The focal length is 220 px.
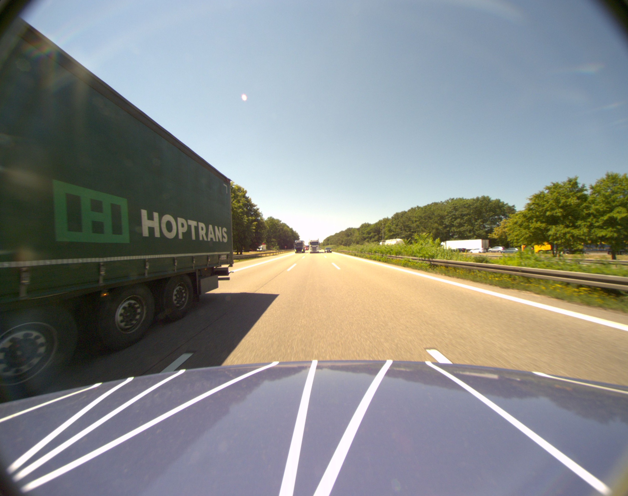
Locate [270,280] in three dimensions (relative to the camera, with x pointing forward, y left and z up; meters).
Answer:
(11.12, 2.27, -1.53)

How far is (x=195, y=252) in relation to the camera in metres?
5.40

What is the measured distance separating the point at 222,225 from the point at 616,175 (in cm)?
4481

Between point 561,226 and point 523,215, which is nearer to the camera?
point 561,226

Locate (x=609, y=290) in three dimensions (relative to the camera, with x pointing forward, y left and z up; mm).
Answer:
(5006, -6674, -920)

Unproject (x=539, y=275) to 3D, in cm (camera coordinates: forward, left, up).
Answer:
(656, -666, -73)

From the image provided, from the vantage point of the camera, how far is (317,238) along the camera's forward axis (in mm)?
62231

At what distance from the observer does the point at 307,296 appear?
24.6 ft

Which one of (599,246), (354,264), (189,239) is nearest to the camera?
(189,239)

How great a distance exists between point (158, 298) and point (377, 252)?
22.4 meters

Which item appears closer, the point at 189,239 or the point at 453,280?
the point at 189,239

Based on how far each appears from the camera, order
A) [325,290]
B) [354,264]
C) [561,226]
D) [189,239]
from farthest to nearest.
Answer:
[561,226] > [354,264] > [325,290] > [189,239]

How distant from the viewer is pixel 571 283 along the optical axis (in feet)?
18.9

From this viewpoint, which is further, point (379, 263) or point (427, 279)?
point (379, 263)

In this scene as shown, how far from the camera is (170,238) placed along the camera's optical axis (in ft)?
14.8

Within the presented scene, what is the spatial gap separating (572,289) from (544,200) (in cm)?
3373

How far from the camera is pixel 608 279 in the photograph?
526cm

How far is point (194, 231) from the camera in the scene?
5.48m

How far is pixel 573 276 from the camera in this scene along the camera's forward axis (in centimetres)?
606

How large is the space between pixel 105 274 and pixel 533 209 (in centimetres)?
4186

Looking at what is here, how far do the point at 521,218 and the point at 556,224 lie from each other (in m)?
3.61

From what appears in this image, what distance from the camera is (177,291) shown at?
187 inches

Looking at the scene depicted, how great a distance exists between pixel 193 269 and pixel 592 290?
964 centimetres
